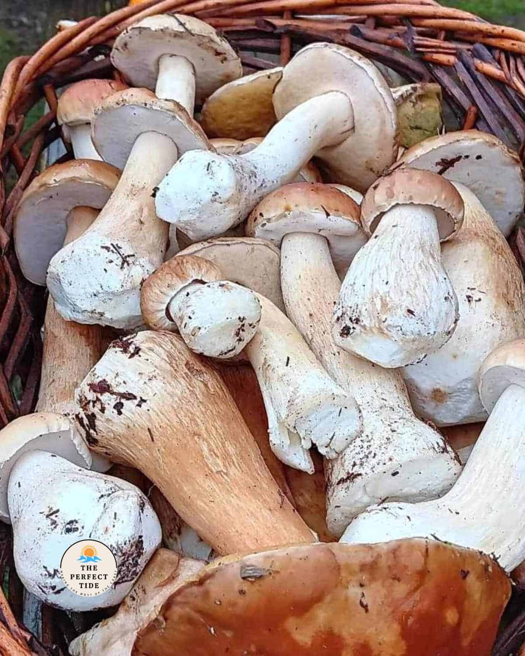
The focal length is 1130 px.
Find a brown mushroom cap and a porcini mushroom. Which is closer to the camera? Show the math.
Brown mushroom cap: pixel (365, 106), depth ≈ 60.4 cm
Porcini mushroom: pixel (376, 393), depth ≈ 52.4 cm
Comparison: 52.4 < 60.4
Closer to the camera: porcini mushroom
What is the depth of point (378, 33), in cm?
67.7
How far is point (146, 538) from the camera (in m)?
0.494
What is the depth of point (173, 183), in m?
0.547
